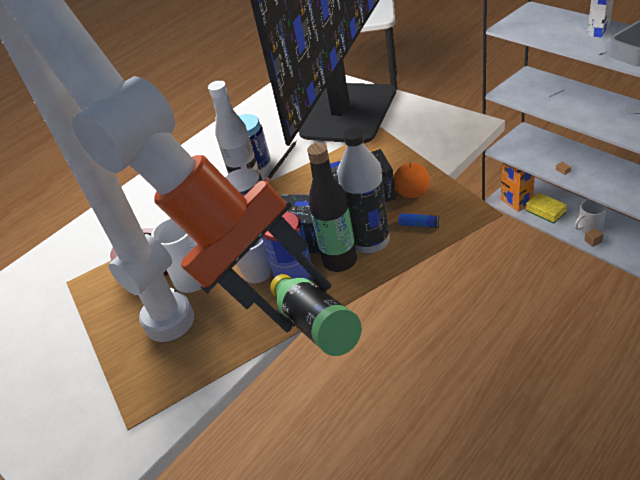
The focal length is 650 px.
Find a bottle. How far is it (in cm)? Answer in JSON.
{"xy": [317, 314], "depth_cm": 66.7}
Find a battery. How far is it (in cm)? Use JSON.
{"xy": [419, 220], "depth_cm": 111.4}
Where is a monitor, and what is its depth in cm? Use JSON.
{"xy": [314, 59], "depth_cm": 120.3}
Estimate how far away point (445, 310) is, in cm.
205.0
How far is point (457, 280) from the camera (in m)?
2.132
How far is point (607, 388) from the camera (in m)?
1.763
